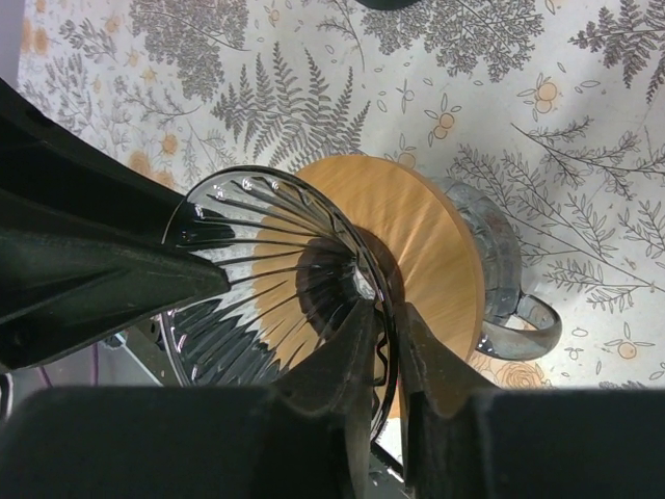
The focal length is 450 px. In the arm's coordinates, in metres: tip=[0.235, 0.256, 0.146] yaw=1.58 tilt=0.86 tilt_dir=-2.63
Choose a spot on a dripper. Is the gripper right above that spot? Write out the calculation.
Dripper: pixel (256, 250)
Where the gripper would land: (431, 289)
Error right in the image ≈ -0.066 m
Error up in the image ≈ 0.016 m
Image right, in the arm's axes = (cos(yaw), sin(yaw)) = (cos(1.58), sin(1.58)) = (-0.009, 1.000)
Image up, in the arm's axes = (-sin(yaw), cos(yaw)) = (-1.000, -0.009)
Move = error right * image right + error up * image up = -0.066 * (-0.009, 1.000) + 0.016 * (-1.000, -0.009) = (-0.015, -0.066) m
Goal = tip + move = (0.235, 0.256) + (-0.015, -0.066) = (0.220, 0.190) m
Distance to move = sqrt((-0.015)^2 + (-0.066)^2) = 0.068 m
Lined up (within 0.02 m)? 0.068 >= 0.02, so no
